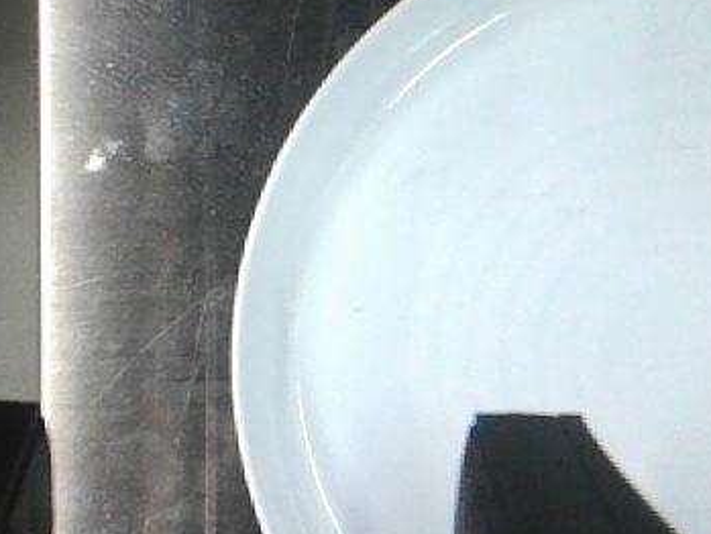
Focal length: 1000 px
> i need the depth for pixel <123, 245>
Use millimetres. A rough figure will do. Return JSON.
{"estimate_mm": 230}
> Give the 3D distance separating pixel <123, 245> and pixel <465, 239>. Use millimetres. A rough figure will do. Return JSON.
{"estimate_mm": 78}
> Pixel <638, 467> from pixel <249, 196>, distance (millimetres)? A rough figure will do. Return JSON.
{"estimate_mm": 101}
